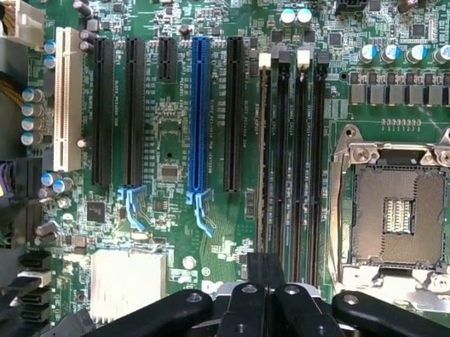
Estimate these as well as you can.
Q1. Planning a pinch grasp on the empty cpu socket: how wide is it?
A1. about 47 mm

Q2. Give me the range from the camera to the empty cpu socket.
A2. about 191 mm

